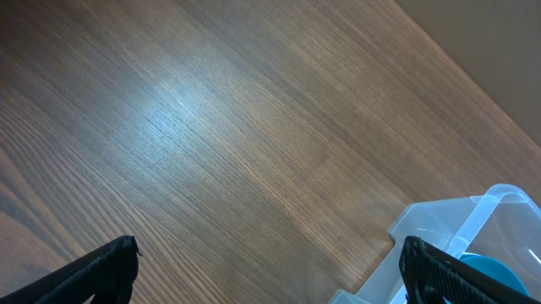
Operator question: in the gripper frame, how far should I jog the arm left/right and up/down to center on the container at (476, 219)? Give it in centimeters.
19.6 centimeters to the right / 9.9 centimeters down.
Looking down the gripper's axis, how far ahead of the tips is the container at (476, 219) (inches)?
Approx. 5.3 inches.
